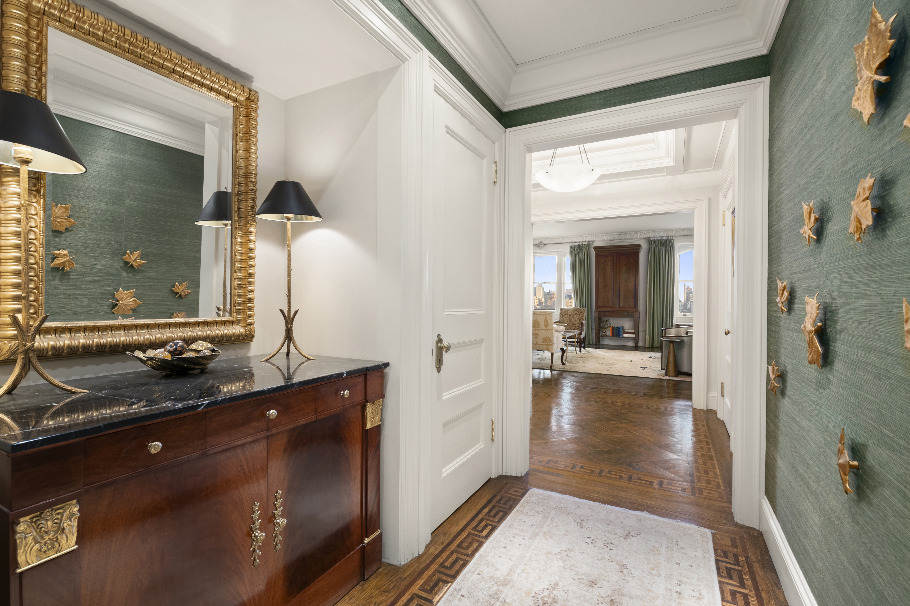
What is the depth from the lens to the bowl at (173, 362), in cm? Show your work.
Edge pixels: (126, 353), (220, 351)
Real span parallel to the image plane ≈ 35.4 cm
Span in pixels = √((220 − 126)² + (353 − 351)²) = 94 px
Focal length ≈ 400 px
Depth = focal length × real span ÷ span in pixels = 400 × 35.4 ÷ 94 = 150.6 cm
